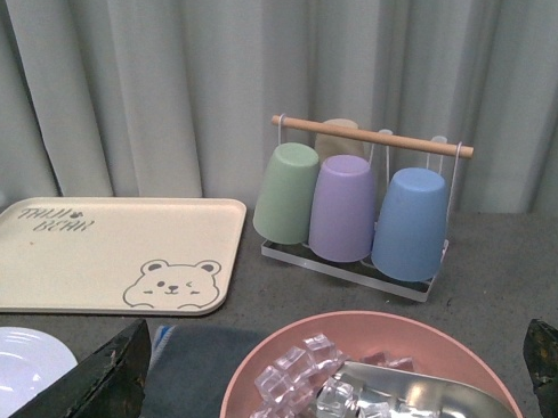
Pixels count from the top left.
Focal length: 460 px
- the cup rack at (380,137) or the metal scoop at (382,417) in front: metal scoop
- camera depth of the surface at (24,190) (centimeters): 76.3
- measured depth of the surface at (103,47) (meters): 0.652
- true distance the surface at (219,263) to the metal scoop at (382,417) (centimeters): 35.5
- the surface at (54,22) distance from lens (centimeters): 61.3
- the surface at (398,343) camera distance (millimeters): 374
